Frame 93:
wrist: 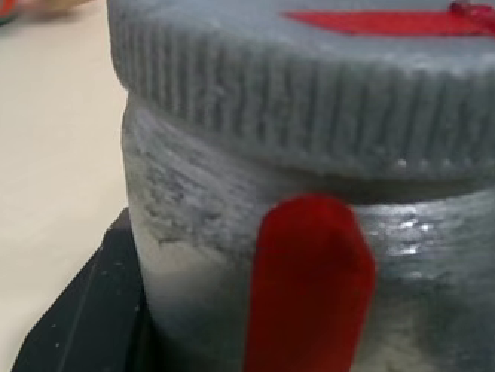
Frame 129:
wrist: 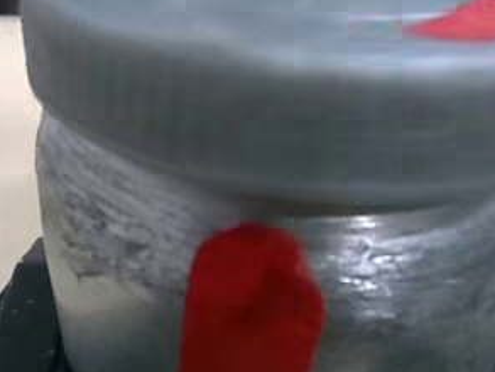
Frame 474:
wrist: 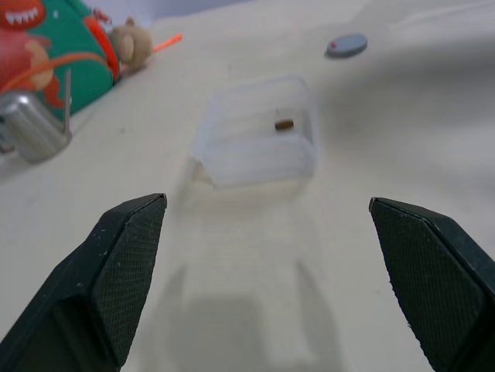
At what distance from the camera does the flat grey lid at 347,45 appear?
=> 0.413 m
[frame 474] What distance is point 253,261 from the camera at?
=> 0.217 m
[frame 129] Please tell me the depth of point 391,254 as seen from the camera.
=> 0.054 m
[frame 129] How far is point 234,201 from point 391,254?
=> 0.013 m
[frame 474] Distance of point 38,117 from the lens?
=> 0.408 m
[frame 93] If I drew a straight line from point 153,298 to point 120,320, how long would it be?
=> 0.005 m
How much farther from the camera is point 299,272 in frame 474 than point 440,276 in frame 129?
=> 0.145 m
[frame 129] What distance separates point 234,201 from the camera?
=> 0.053 m
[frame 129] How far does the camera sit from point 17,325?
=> 0.066 m
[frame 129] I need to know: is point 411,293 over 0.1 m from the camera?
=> nope
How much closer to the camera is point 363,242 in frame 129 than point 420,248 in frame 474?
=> 0.022 m
